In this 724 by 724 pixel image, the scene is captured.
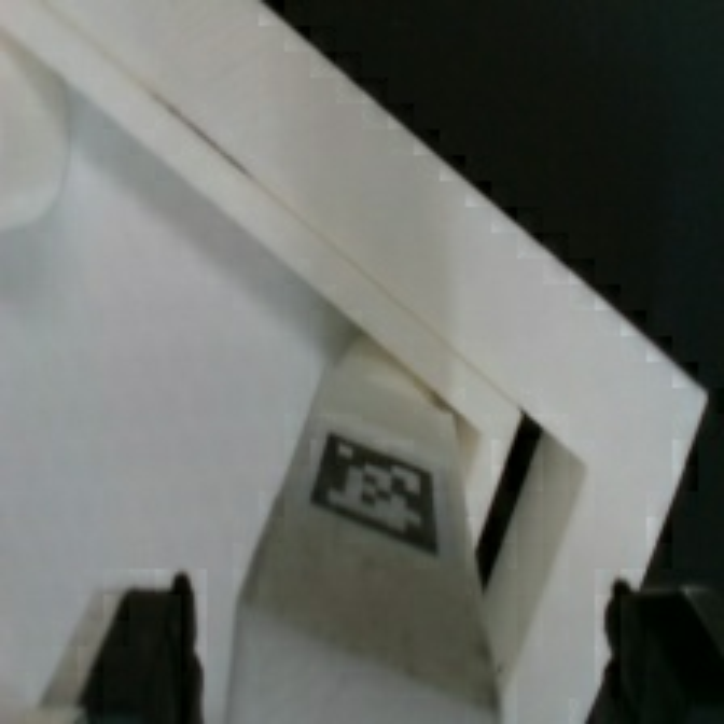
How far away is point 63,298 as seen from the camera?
146mm

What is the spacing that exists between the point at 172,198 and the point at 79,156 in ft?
0.086

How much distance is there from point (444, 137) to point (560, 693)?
83 mm

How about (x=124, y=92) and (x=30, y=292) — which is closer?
(x=124, y=92)

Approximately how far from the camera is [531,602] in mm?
123

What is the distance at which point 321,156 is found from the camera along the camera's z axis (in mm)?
109

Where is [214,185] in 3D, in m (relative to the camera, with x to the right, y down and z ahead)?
(-0.033, -0.021, 0.111)

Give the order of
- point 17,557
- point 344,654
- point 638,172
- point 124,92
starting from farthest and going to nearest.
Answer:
point 17,557, point 638,172, point 124,92, point 344,654

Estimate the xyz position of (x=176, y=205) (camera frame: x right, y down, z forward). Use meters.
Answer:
(-0.052, -0.023, 0.139)

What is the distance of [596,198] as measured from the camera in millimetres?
134

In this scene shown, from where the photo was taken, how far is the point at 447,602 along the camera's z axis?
7.2 centimetres

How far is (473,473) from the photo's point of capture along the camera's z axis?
118mm

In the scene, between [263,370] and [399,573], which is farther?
[263,370]

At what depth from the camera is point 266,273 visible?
0.460ft

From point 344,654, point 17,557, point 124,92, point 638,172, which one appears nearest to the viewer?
point 344,654

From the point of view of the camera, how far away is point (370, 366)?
0.126 metres

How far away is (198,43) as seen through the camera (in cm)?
10.8

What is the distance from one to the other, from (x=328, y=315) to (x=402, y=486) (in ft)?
0.185

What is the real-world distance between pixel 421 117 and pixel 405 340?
0.039 m

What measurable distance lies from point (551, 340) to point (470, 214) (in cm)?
2.4

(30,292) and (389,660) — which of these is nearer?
(389,660)

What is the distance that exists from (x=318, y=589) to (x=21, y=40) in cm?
10.1

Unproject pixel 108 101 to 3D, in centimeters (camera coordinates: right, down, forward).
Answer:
(-5.6, -3.1, 11.1)
